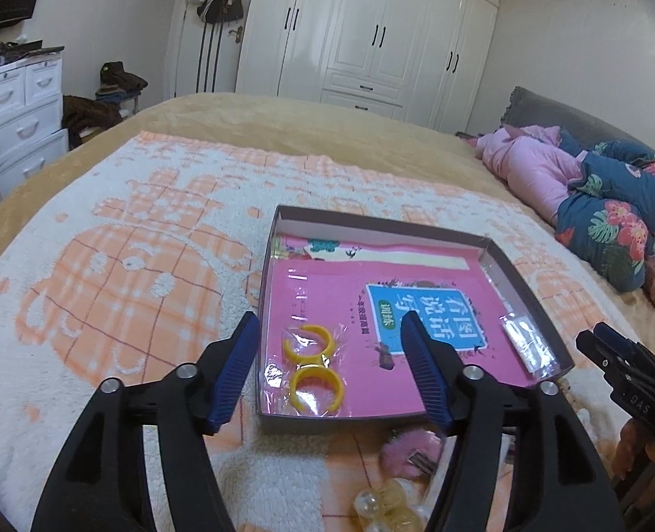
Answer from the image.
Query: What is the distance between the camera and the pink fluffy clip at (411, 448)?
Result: 13.1 cm.
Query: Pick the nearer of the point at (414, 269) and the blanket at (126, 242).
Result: The blanket at (126, 242).
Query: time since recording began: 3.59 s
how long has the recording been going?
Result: 3.59 seconds
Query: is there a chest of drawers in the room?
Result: yes, there's a white one over on the left.
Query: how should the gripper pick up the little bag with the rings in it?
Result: pinch it gently across the rings so the thin plastic doesn't slip or tear.
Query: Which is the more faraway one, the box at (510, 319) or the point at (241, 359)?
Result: The box at (510, 319).
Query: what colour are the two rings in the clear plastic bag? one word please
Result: yellow
